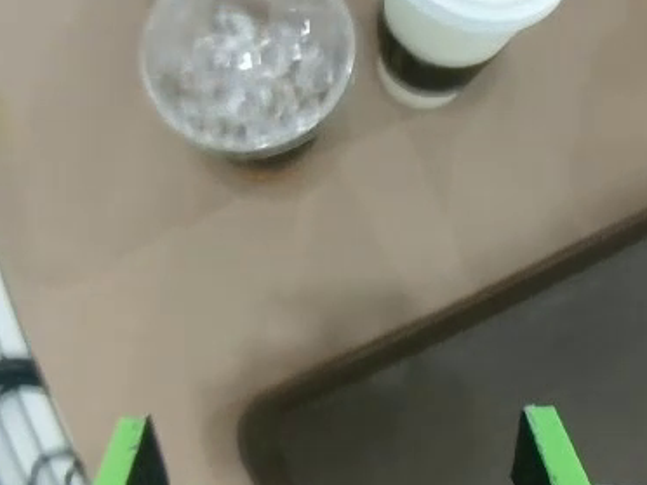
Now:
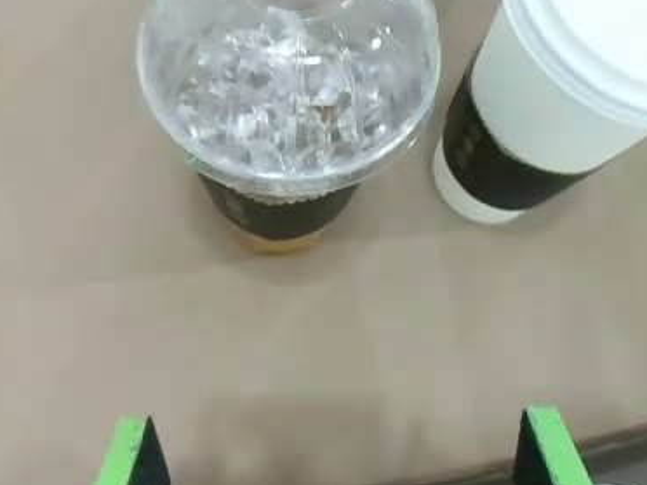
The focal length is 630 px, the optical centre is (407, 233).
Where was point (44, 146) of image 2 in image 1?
[74, 155]
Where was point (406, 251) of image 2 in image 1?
[375, 146]
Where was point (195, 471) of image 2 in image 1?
[267, 353]
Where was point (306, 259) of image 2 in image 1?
[303, 175]
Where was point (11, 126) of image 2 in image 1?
[41, 148]
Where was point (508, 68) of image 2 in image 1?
[405, 9]
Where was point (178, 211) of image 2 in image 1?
[195, 169]
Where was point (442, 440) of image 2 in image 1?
[442, 281]
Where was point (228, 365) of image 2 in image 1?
[269, 271]
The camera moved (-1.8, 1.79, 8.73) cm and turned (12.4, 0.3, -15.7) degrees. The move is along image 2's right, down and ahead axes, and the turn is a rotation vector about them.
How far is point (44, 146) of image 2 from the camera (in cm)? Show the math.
Same point in image 1: (74, 155)
Lens distortion: too large to triangulate
Estimated depth ~ 29.6 cm
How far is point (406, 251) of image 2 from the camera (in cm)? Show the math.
Same point in image 1: (375, 146)
Lens distortion: small
Without the rotation = (375, 146) rotated by (-12.4, -0.3, 15.7) degrees = (378, 275)
Parallax in x = 378 - 406 = -28 px
Pixels from centre = 378 - 407 = -29 px
Depth = (focal length * move right - pixels from centre * move ahead) / parallax = (630 * (-1.8) - (-29) * 8.73) / (-28) = (-1134 - (-253.17)) / (-28) = -880.83 / (-28) = 31.5 cm
